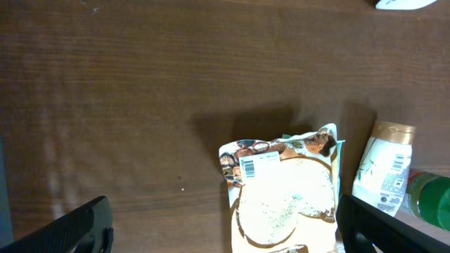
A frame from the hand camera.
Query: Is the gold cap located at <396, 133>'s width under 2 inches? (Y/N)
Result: Y
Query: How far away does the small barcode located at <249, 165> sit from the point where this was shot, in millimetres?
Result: 279 millimetres
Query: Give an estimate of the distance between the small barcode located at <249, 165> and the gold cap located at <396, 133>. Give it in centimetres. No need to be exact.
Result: 21 centimetres
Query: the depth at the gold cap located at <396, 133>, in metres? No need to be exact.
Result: 0.30 metres
